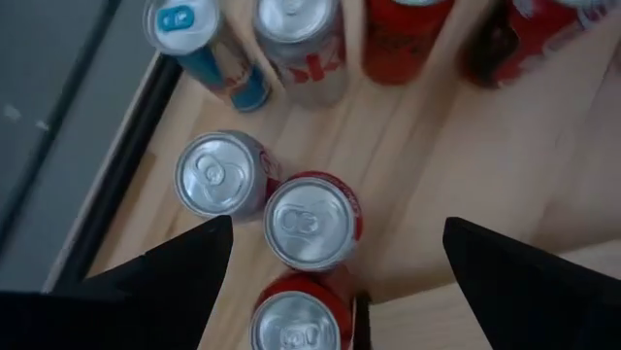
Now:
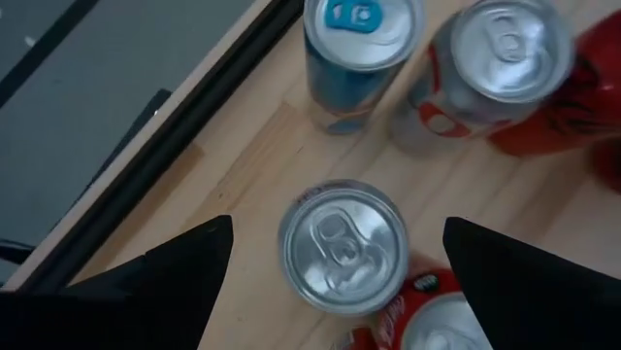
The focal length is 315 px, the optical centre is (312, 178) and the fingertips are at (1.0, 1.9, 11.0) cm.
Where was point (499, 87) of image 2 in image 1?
[297, 33]
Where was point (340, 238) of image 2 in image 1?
[208, 167]
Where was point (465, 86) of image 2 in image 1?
[275, 41]
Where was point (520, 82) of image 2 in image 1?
[309, 24]
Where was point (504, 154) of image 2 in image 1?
[391, 85]
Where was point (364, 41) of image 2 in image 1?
[190, 32]
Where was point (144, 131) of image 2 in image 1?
[107, 153]
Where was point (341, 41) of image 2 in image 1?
[176, 38]
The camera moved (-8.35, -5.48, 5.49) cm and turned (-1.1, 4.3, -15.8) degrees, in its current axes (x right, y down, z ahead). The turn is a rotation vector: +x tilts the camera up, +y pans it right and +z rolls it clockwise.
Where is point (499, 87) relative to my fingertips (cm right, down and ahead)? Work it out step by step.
Match in image 1: (297, 33)
Lens distortion: small
With the camera's turn undone = (297, 33) rotated by (1.1, -4.3, 15.8) degrees = (315, 24)
Disparity in x = 315 - 499 = -184 px
Pixels from centre = 315 - 312 = 3 px
Depth = (focal length * move right - pixels from centre * move ahead) / disparity = (315 * (-8.35) - 3 * 5.49) / (-184) = (-2630.25 - 16.47) / (-184) = -2646.72 / (-184) = 14.4 cm
Right of the camera = (x - centre x) * depth / focal length = (499 - 312) * 14.4 / 315 = 8.5 cm
Down from the camera = (y - centre y) * depth / focal length = (87 - 178) * 14.4 / 315 = -4.2 cm
From the fingertips = (right, down, depth) - fingertips = (8.5, -4.2, 14.4) - (1.0, 1.9, 11.0) = (7.5, -6.1, 3.4) cm
Between the fingers? no
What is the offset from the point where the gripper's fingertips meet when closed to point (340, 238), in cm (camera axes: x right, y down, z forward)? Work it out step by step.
Match in image 1: (208, 167)
Lens distortion: small
With the camera's turn undone = (208, 167) rotated by (1.1, -4.3, 15.8) degrees = (189, 129)
Disparity in x = 189 - 340 = -151 px
Pixels from centre = 189 - 312 = -123 px
Depth = (focal length * move right - pixels from centre * move ahead) / disparity = (315 * (-8.35) - (-123) * 5.49) / (-151) = (-2630.25 - (-675.27)) / (-151) = -1954.98 / (-151) = 12.9 cm
Right of the camera = (x - centre x) * depth / focal length = (340 - 312) * 12.9 / 315 = 1.1 cm
Down from the camera = (y - centre y) * depth / focal length = (238 - 178) * 12.9 / 315 = 2.5 cm
From the fingertips = (right, down, depth) - fingertips = (1.1, 2.5, 12.9) - (1.0, 1.9, 11.0) = (0.1, 0.6, 1.9) cm
Between the fingers? no
